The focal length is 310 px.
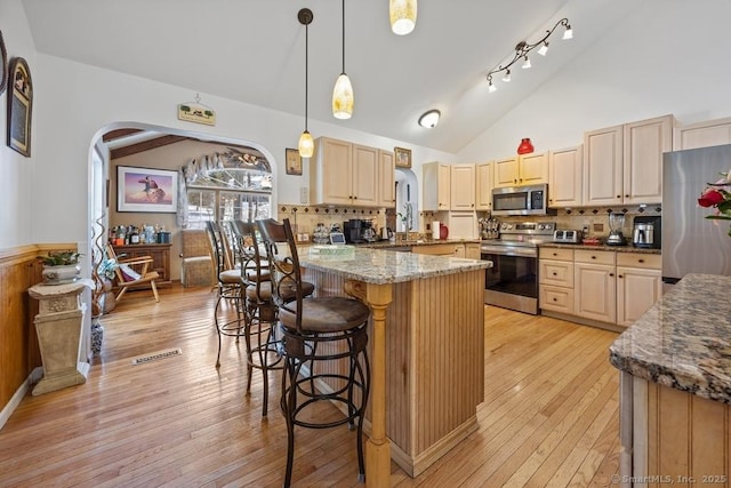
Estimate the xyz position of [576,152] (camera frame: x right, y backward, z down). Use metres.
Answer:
(2.56, -3.77, -1.11)

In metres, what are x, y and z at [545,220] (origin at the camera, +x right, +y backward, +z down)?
(2.54, -4.39, -0.34)

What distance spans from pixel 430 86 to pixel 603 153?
2.16 meters

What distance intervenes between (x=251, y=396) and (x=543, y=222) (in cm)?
422

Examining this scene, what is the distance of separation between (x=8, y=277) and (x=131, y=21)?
1987 mm

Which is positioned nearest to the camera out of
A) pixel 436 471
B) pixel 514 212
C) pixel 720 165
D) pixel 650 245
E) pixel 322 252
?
pixel 436 471

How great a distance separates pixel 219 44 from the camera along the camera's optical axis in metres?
2.71

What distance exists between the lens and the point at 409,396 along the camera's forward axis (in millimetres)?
1402

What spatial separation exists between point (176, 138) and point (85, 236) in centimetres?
417

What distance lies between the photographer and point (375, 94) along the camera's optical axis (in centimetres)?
376

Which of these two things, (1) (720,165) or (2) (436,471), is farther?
(1) (720,165)

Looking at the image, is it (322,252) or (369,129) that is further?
(369,129)

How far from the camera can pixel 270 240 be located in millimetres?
1367

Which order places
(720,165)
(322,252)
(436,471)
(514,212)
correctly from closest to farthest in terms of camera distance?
(436,471) → (322,252) → (720,165) → (514,212)

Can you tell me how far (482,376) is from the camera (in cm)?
173

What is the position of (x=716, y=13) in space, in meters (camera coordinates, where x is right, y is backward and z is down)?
(3.63, -3.21, -2.39)

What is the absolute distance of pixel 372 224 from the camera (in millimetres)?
4566

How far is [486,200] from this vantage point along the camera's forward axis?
4762 mm

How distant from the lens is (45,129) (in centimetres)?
236

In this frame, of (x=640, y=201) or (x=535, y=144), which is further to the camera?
(x=535, y=144)

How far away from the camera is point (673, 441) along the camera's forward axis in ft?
1.67

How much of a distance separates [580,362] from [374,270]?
2248 millimetres

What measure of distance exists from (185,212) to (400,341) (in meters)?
6.04
